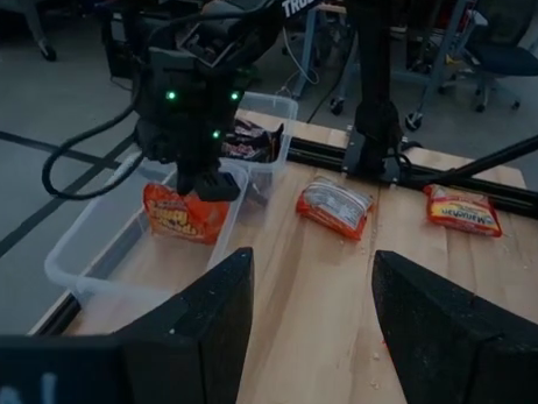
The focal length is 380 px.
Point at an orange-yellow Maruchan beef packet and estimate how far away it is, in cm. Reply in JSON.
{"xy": [459, 210], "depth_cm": 72.9}
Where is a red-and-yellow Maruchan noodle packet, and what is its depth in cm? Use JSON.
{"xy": [186, 218], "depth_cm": 56.9}
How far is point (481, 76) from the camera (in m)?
3.354
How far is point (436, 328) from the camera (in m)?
0.071
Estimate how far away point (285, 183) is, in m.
0.795
